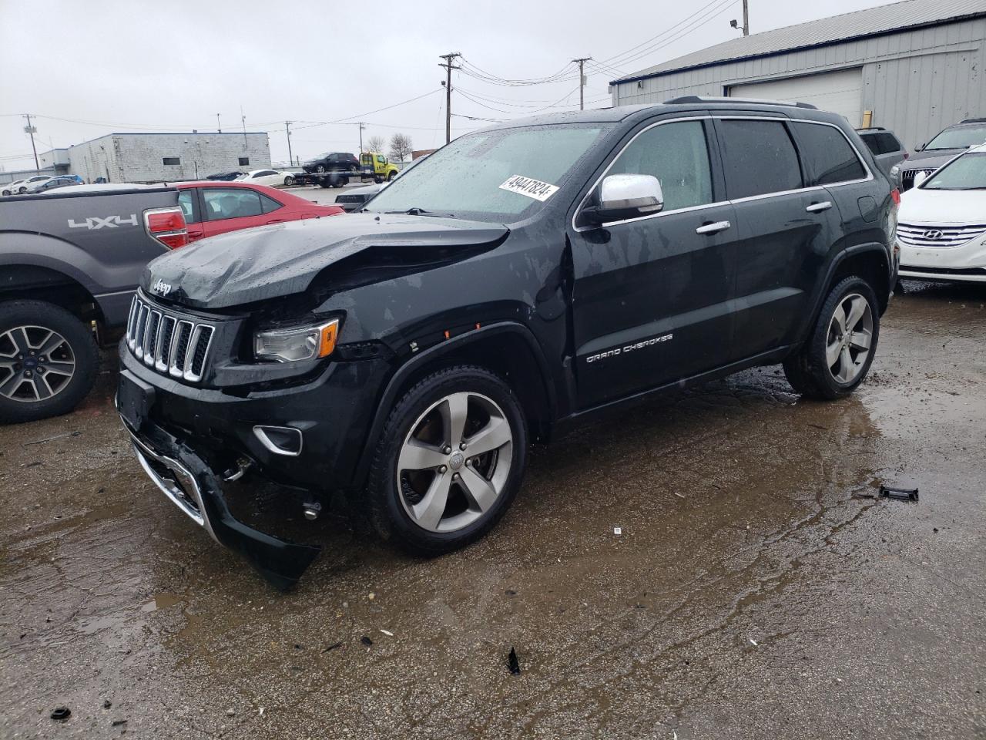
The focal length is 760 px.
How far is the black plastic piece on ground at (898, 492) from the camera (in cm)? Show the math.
Edge pixels: (878, 492), (919, 495)
Physical span ≈ 20.3 cm
Span in pixels = √((919 - 878)² + (495 - 492)²) = 41 px
Depth = focal length · physical span / span in pixels = 760 · 20.3 / 41 = 376.3 cm
